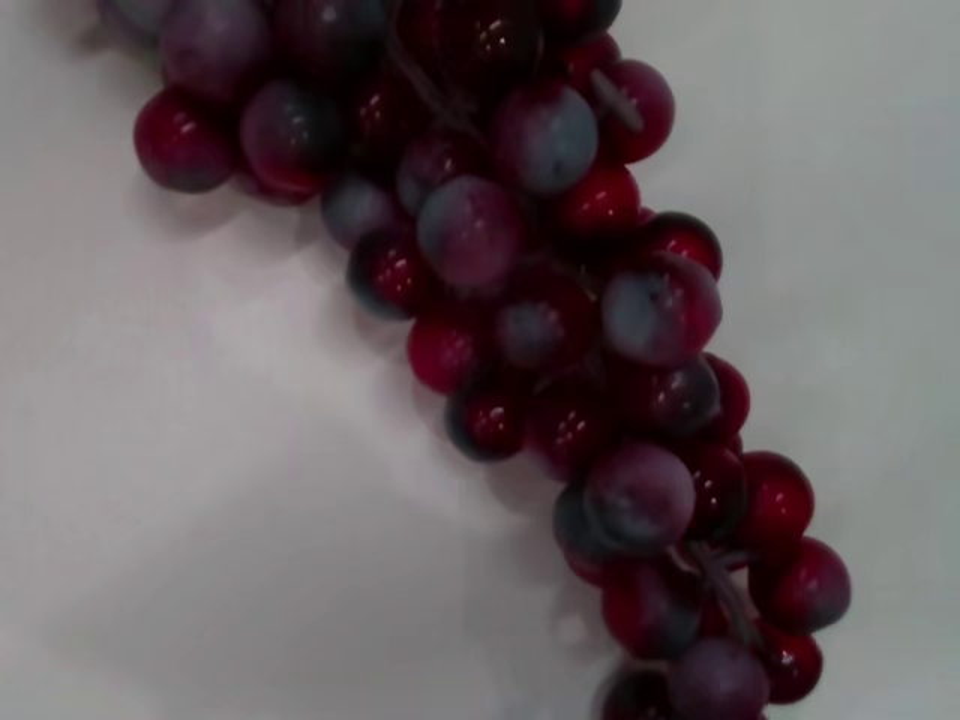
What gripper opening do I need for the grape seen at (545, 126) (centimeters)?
The grape seen at (545, 126): about 2 cm.
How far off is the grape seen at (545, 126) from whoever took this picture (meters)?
The depth is 0.15 m.
